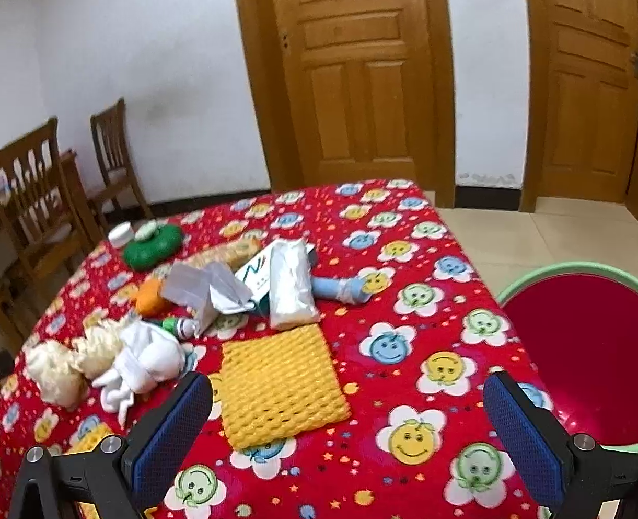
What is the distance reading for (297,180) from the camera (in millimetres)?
1872

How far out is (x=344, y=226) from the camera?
1.225ft

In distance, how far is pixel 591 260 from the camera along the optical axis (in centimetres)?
102.8

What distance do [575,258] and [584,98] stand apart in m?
0.948

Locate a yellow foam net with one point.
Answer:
[280,383]

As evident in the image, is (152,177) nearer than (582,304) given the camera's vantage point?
No

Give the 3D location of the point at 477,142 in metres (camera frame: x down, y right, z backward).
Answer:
(-0.564, 0.726, -1.311)

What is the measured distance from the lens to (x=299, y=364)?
19.5 centimetres

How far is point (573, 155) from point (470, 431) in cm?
192.5

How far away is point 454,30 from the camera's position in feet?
3.423

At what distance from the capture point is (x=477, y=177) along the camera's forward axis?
141.1 centimetres

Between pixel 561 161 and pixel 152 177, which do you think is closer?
pixel 561 161

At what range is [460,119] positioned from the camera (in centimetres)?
127.3

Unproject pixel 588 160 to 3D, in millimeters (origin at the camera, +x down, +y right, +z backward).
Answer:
(-611, 1522, -1317)

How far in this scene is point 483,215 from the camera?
56.82 inches

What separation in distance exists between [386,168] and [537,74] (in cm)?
97.5

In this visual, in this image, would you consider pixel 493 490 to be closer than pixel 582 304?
Yes

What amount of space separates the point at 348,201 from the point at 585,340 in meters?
0.371
